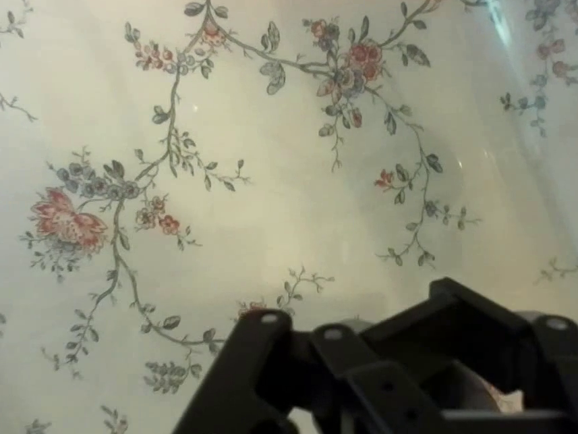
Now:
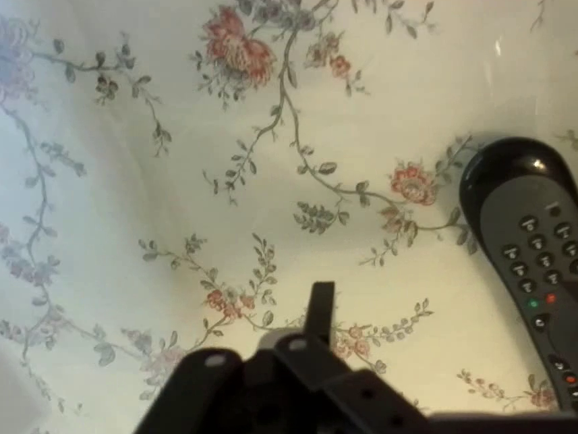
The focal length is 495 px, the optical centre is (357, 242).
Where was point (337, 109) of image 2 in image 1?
[172, 264]
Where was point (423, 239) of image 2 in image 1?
hidden
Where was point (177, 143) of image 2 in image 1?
[12, 323]
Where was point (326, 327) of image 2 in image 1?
on the gripper
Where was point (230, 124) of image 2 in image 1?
[67, 295]
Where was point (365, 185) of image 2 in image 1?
[211, 333]
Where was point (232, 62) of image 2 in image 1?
[63, 236]
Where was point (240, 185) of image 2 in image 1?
[83, 356]
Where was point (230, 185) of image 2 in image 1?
[72, 357]
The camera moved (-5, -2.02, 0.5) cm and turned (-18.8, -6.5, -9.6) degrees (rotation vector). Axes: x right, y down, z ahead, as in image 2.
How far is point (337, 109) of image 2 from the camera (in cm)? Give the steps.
Match in image 1: (172, 264)
Lens distortion: small
Corrected for the turn = (172, 264) rotated by (18.8, 6.5, 9.6) degrees = (239, 73)
Shift in x = 239 - 337 = -98 px
Pixels from centre = 239 - 357 = -118 px
Depth = (focal length × move right - pixels from centre × move ahead) / shift = (495 × (-5) - (-118) × 0.5) / (-98) = (-2475 - (-59)) / (-98) = -2416 / (-98) = 24.7 cm
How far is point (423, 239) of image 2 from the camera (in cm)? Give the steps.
Match in image 1: hidden, so can't triangulate
Depth by eye ≈ 26.9 cm
